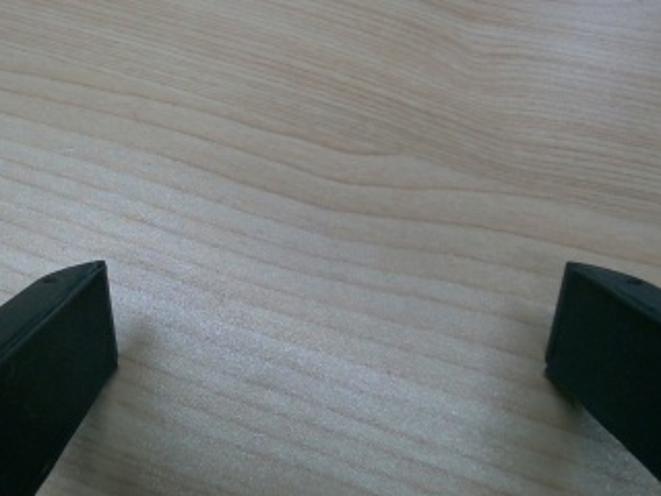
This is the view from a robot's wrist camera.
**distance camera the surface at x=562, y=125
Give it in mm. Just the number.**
130

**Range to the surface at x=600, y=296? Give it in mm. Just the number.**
76

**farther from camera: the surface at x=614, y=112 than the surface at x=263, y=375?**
Yep.

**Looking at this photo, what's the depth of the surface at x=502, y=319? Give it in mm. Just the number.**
104

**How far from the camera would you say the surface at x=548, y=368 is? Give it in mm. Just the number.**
100

